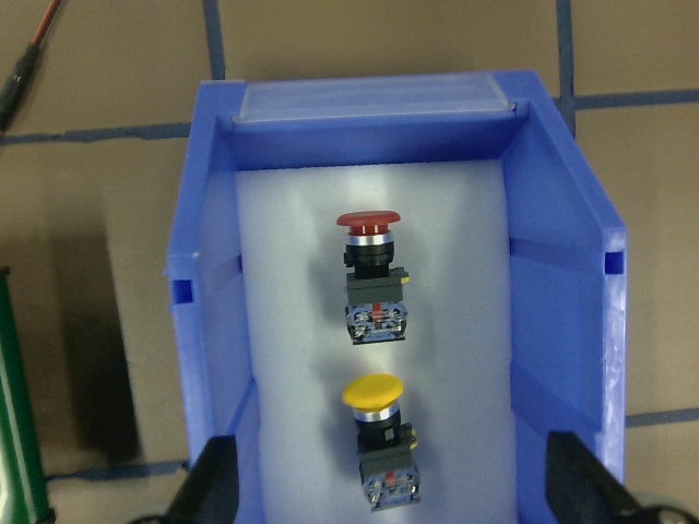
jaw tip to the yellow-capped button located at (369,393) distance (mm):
155
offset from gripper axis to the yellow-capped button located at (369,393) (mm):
left by 1, down by 40
